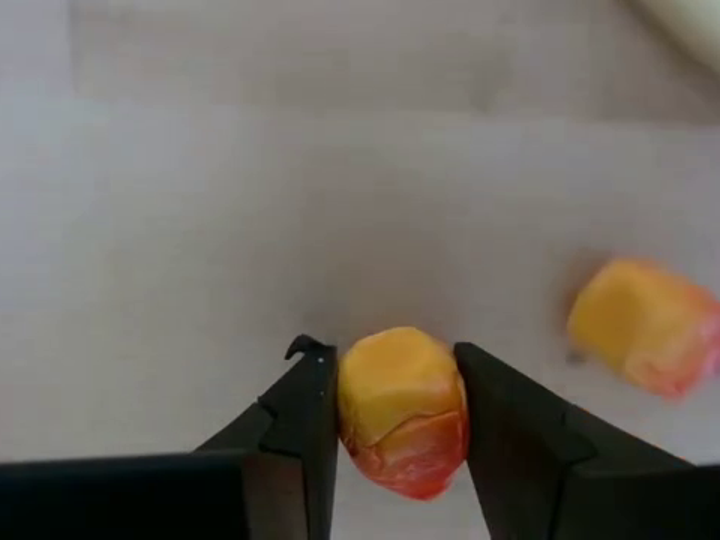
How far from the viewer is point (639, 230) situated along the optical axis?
111 millimetres

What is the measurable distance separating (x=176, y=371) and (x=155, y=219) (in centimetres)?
3.5

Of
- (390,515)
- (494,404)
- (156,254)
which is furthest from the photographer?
(390,515)

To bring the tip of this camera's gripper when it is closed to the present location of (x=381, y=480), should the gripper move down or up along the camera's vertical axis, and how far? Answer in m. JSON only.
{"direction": "down", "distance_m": 0.019}

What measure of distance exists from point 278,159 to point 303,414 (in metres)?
0.053

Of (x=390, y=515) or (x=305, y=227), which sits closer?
(x=305, y=227)

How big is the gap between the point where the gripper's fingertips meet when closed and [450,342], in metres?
0.014

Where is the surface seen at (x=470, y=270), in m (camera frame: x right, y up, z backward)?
(0.025, 0.000, -0.110)

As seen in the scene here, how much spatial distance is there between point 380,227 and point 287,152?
0.025 meters

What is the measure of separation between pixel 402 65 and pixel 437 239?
0.120ft

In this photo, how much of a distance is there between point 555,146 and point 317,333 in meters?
0.066

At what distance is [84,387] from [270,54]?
84 millimetres

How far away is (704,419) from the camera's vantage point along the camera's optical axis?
12.6cm

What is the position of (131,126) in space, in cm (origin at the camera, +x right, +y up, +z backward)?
(-4.5, 2.8, -9.6)

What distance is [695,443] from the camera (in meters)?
0.128

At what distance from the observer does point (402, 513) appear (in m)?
0.125

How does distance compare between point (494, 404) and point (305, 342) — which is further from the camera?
point (305, 342)

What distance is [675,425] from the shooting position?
126 mm

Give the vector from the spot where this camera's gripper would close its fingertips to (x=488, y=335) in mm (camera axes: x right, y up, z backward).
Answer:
(22, 5, -5)

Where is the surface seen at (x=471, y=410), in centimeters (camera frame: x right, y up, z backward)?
(2.1, -2.6, -9.0)

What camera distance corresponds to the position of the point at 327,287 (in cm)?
10.8

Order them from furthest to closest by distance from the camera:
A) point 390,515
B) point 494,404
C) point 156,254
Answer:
point 390,515 > point 156,254 > point 494,404

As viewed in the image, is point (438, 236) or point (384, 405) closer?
point (384, 405)

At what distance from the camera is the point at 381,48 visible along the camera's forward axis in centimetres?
9.6

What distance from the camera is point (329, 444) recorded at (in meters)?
0.077

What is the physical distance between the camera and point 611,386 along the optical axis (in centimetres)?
12.1

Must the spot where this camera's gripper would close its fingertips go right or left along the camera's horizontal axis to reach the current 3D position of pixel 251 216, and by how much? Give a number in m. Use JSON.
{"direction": "left", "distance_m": 0.032}
